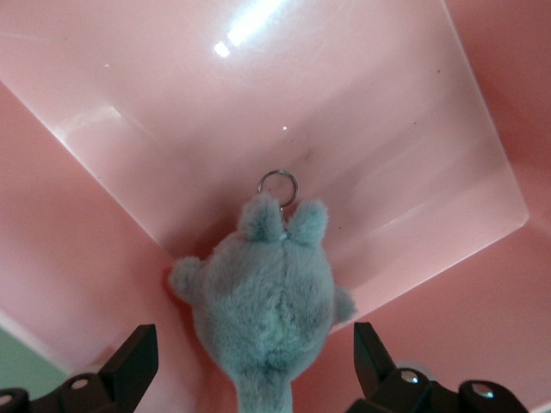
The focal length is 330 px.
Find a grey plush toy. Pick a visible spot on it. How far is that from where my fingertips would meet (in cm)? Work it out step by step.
Where the fingertips would meet: at (255, 329), depth ≈ 16.4 cm
Grey plush toy: at (264, 297), depth ≈ 16.7 cm
Ahead = object depth − fingertip depth = 16.7 − 16.4 = 0.3 cm
Right of the fingertips ≈ 0.4 cm
Down from the fingertips ≈ -1.5 cm
Straight-line distance = √(ahead² + right² + down²) = √(0.3² + 0.4² + (-1.5)²) = 1.6 cm
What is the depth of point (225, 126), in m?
0.194
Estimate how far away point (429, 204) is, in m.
0.222
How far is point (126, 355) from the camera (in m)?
0.121
